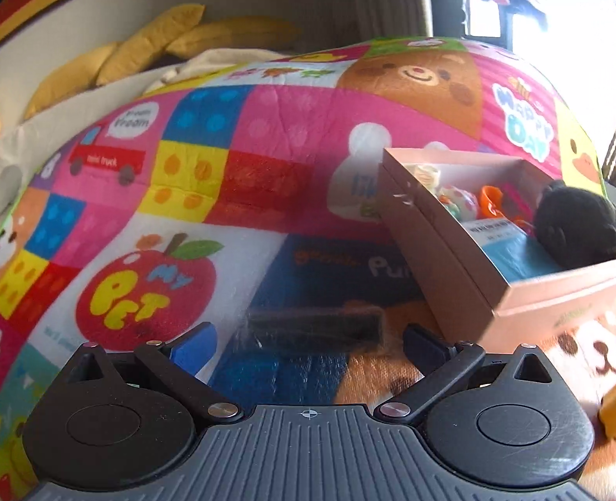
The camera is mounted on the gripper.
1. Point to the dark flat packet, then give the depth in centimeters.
(316, 327), 15.6 cm
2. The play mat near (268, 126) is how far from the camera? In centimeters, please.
The estimated depth of the play mat near (268, 126) from the camera is 29.6 cm.
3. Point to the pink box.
(444, 247)
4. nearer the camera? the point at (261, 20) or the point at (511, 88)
Of the point at (261, 20) and the point at (511, 88), the shallower in depth is the point at (511, 88).
